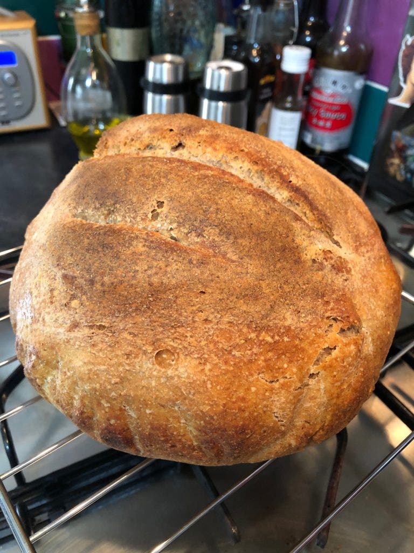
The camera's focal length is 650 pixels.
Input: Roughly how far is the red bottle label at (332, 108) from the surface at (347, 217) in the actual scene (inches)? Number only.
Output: 12.0
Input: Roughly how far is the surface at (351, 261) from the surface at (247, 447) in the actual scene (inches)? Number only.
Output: 6.4
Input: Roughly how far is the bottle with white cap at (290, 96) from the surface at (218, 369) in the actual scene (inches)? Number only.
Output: 17.0
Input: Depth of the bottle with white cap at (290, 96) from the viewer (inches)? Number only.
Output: 30.3
